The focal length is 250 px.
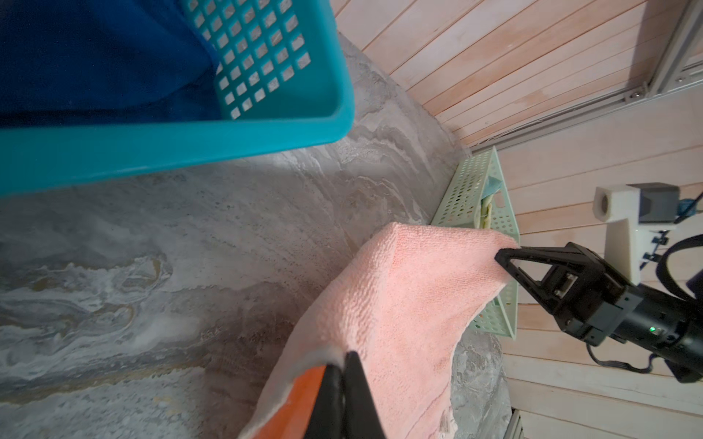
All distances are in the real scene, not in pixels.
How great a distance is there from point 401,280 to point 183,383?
0.611ft

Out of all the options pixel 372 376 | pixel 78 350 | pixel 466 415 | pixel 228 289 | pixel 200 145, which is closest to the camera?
pixel 200 145

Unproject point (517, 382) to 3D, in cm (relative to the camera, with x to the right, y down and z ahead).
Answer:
(50.5, 42.7, 71.4)

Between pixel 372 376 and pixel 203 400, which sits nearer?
pixel 203 400

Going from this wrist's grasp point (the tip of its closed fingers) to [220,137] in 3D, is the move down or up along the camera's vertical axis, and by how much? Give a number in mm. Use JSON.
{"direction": "up", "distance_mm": 81}

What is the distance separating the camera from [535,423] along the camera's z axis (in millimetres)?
686

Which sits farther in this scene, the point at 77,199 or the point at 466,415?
the point at 466,415

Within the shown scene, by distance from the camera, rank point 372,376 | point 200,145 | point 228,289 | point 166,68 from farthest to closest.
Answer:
point 372,376
point 228,289
point 166,68
point 200,145

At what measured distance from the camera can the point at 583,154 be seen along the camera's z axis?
0.632m

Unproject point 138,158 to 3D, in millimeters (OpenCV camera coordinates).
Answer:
(-61, -18, 72)

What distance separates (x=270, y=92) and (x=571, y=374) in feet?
3.006

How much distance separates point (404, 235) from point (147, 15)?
226 mm

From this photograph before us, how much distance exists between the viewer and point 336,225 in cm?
27.7

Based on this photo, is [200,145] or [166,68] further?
[166,68]

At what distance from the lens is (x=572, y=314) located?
25.1 cm

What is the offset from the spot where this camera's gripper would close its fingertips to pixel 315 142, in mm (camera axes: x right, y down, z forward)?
(-14, -91, 32)

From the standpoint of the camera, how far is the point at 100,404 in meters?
0.129

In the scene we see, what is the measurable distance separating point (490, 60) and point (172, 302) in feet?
1.879

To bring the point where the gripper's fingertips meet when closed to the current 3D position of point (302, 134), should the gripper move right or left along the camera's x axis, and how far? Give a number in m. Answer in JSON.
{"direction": "left", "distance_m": 0.020}

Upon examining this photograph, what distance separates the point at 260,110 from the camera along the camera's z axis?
0.574 ft

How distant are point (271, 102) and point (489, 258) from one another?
0.934 feet

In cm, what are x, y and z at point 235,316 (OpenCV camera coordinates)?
(-8.1, 6.4, 18.4)

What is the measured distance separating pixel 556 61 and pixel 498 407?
27.82 inches

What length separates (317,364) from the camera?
0.099 meters

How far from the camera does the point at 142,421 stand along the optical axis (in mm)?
139

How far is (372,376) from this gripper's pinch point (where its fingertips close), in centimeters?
16.7

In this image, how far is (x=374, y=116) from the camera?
0.370 m
